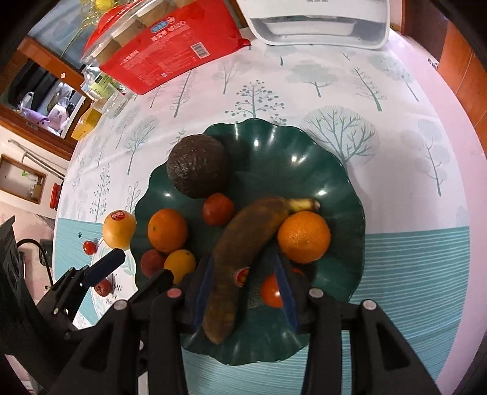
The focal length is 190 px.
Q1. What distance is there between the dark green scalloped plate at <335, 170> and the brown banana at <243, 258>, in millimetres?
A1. ~103mm

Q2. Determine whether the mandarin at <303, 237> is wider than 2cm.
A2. Yes.

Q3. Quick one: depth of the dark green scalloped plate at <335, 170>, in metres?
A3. 0.140m from the camera.

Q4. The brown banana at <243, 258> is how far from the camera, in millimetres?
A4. I'd estimate 136mm.

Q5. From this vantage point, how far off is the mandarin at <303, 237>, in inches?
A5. That's 4.9in.

